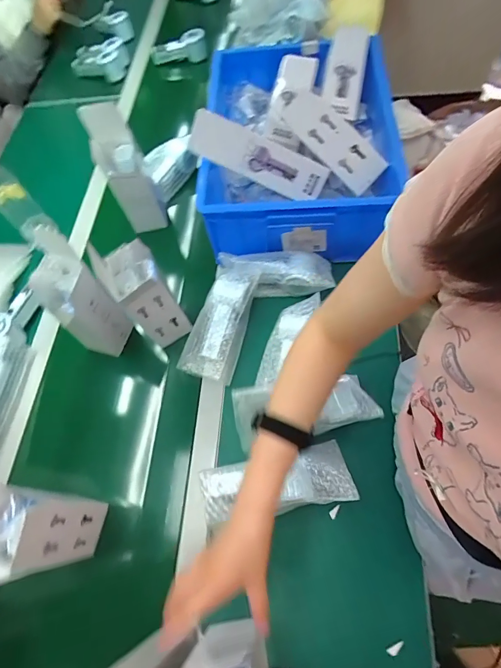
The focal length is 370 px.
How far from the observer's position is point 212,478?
1.767 ft

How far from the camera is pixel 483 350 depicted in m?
0.237

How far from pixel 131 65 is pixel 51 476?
3.864ft

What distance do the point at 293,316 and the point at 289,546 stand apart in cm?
34.5

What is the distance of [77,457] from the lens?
3.441ft

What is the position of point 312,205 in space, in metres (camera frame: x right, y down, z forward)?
(0.100, -0.207, 0.601)

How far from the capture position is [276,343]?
0.611 meters

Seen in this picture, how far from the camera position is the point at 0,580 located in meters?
0.382

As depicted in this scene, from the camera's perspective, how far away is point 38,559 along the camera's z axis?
1.402 feet

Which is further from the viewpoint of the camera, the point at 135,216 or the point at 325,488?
the point at 135,216

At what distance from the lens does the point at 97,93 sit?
1117 millimetres

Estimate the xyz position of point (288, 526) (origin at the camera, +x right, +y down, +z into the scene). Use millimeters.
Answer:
(55, 282, 548)

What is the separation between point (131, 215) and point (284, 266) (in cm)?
36.9

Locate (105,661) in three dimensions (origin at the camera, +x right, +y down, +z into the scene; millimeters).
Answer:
(-289, 655, 748)

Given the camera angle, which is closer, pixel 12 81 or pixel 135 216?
pixel 135 216

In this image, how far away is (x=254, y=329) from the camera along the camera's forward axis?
0.749 metres

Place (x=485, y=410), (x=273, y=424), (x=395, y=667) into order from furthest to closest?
1. (x=395, y=667)
2. (x=273, y=424)
3. (x=485, y=410)

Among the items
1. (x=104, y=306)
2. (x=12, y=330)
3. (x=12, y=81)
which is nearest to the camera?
(x=104, y=306)

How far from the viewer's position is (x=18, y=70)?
1139 mm

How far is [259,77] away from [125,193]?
39.9 cm

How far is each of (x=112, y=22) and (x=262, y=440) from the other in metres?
1.338

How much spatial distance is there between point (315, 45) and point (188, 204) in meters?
0.424

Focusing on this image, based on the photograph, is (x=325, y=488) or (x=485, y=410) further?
(x=325, y=488)
